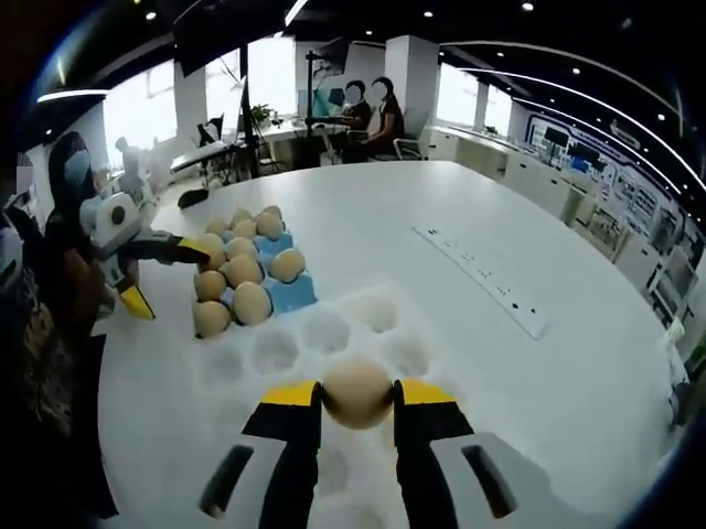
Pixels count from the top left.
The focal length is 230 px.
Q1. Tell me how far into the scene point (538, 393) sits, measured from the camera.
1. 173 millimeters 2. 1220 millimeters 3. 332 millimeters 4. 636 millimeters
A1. 1

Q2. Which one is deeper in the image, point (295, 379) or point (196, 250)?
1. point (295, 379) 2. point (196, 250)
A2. 2

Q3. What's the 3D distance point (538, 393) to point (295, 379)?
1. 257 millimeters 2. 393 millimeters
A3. 1

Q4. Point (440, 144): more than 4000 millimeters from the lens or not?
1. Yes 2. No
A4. 2

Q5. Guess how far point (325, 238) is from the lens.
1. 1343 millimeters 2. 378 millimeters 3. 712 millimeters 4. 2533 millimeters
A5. 2

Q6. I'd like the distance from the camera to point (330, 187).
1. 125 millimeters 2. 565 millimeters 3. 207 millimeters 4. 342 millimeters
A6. 2

